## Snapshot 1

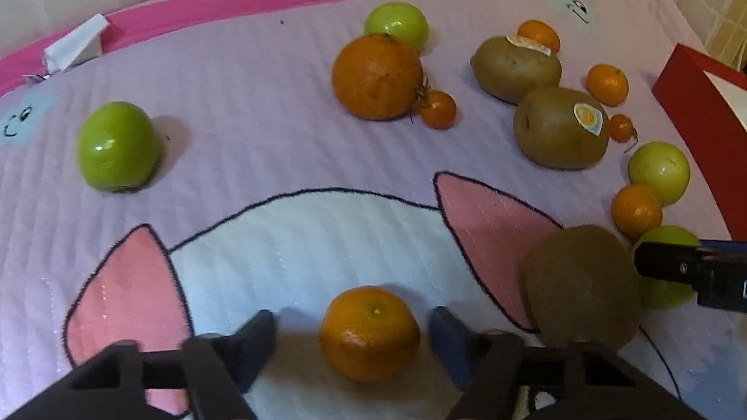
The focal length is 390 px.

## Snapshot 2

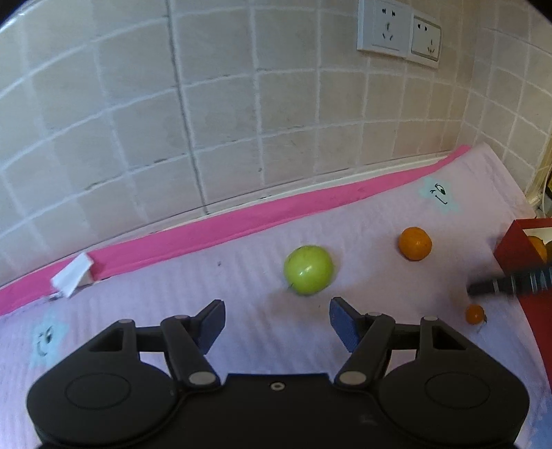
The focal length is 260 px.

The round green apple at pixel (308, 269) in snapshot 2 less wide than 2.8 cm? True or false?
False.

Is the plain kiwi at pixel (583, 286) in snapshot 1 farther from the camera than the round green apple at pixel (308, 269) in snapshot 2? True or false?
False.

